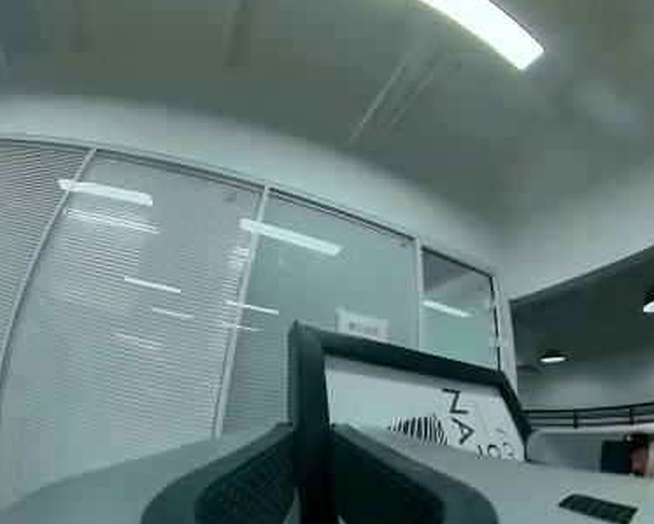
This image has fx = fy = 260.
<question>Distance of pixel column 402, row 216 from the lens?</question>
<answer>82.3in.</answer>
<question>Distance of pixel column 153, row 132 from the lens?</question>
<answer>60.3in.</answer>
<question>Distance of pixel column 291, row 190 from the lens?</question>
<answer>68.0in.</answer>
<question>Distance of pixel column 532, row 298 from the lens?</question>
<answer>86.5in.</answer>
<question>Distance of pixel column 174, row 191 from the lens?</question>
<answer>56.3in.</answer>
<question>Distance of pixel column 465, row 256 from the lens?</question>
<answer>87.8in.</answer>
